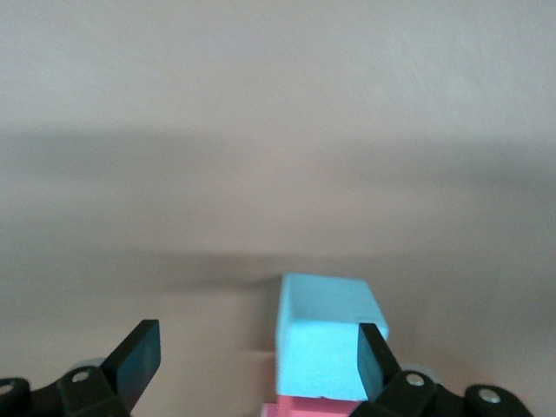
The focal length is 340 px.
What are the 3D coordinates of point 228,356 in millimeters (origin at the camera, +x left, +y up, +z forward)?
(42, -116, 269)

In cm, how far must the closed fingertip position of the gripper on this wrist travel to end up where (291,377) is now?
5.0

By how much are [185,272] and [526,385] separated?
30.0cm

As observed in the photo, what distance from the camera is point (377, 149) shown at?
8.77 inches

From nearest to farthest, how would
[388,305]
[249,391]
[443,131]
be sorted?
[443,131], [388,305], [249,391]

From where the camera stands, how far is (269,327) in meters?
0.261

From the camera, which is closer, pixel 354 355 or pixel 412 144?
pixel 354 355

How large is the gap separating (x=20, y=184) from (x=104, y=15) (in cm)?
12.4

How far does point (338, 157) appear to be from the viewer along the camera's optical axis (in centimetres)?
22.4

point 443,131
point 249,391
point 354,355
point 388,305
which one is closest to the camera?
point 354,355

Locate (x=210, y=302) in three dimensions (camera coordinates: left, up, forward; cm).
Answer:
(5.3, -6.8, 25.3)

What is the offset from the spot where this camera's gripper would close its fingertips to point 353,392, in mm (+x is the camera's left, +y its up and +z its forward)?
(-53, -45, 34)

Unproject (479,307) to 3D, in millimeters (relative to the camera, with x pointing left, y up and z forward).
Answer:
(-156, -75, 261)

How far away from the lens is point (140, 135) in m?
0.216

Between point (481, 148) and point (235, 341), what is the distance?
0.745 feet

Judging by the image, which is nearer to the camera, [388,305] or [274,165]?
[274,165]

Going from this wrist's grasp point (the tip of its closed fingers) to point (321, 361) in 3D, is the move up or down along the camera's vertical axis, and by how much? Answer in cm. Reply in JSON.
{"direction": "down", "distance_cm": 2.3}

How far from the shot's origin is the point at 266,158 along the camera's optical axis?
0.223 meters

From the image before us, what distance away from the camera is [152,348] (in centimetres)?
14.2

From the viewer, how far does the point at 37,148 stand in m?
0.217

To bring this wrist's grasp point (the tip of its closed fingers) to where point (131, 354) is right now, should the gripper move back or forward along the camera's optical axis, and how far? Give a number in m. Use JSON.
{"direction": "back", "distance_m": 0.042}

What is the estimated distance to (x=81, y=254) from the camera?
0.786 ft

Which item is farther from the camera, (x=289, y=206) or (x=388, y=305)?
(x=388, y=305)

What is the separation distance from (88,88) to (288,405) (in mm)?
239

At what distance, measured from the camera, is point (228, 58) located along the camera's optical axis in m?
0.204

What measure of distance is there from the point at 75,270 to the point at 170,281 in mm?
69

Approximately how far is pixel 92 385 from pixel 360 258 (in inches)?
7.32
